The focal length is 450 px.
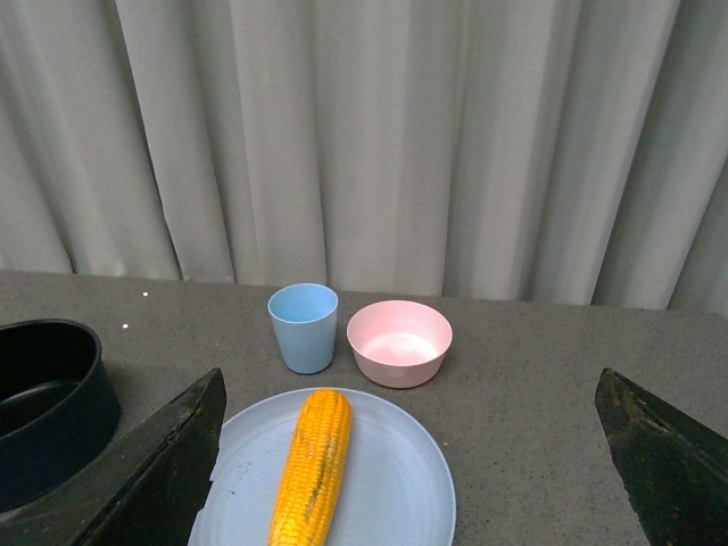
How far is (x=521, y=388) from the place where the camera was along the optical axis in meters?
0.495

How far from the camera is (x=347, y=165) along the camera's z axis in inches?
22.90

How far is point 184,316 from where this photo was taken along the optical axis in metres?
0.616

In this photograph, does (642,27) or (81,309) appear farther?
(81,309)

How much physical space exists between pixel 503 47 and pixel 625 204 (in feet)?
0.883

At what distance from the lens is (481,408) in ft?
1.547

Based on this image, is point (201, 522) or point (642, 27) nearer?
point (201, 522)

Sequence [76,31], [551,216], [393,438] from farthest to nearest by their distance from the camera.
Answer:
[551,216] → [76,31] → [393,438]

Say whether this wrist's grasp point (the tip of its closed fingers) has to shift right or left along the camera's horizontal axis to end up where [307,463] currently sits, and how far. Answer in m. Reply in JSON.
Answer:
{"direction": "left", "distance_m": 0.053}

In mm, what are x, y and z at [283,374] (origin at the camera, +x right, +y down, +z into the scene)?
(-92, 111, 520)

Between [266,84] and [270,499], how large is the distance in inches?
17.08

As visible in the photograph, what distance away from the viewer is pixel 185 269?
2.229ft

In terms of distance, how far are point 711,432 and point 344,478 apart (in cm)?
35.9

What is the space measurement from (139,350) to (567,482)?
493 millimetres

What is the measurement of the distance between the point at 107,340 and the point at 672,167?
73.7cm

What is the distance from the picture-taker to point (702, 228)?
1.924 feet

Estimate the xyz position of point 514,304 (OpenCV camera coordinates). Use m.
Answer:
(0.212, 0.037, 0.638)

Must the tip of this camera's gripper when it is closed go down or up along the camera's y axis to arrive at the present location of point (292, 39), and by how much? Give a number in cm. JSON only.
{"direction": "up", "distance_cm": 28.9}

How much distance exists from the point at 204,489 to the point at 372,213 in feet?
1.754

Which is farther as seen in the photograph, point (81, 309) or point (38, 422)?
point (81, 309)

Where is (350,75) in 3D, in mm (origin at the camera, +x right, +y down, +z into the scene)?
(-16, -236, 524)

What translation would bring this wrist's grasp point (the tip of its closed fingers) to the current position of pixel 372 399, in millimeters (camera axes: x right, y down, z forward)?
(0, 97, 344)

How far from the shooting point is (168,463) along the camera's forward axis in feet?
0.248

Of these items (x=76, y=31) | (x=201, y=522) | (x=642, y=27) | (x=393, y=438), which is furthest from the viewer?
(x=76, y=31)

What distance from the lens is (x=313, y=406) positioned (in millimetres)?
409

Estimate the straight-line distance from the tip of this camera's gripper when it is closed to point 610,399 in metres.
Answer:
0.045

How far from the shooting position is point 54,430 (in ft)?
1.230
